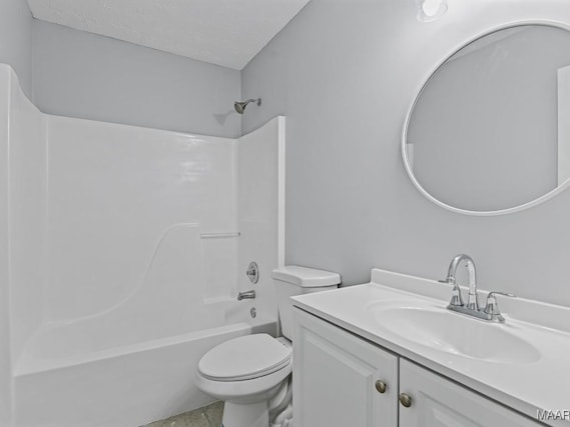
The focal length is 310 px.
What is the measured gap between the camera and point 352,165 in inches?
60.5

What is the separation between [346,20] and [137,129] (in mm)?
1613

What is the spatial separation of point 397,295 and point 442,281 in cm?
17

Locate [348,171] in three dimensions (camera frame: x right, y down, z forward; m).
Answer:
(0.32, -0.21, 1.56)

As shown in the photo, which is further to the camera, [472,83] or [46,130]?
[46,130]

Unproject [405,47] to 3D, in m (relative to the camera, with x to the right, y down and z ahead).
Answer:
(0.49, -0.68, 1.28)

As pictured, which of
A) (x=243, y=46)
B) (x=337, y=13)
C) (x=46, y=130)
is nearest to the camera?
(x=337, y=13)

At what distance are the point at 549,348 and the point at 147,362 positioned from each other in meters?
1.68

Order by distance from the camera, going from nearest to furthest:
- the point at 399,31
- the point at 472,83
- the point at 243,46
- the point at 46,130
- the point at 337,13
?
the point at 472,83, the point at 399,31, the point at 337,13, the point at 46,130, the point at 243,46

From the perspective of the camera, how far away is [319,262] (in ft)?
5.78

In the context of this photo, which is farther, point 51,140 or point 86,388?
point 51,140

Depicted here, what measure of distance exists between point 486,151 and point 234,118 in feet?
7.18

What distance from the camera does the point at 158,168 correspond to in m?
2.38

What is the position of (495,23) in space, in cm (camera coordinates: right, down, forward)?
(67, -61, 100)

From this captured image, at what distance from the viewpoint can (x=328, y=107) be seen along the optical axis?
5.56 ft

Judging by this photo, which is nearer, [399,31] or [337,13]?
[399,31]

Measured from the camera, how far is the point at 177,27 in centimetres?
213

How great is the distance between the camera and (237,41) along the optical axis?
2314mm

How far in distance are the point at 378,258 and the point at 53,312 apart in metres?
2.06

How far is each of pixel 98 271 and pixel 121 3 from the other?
5.69 ft

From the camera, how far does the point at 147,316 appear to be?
7.28 ft

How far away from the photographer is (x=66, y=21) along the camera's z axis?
6.76 feet

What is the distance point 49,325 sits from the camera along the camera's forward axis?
195 cm
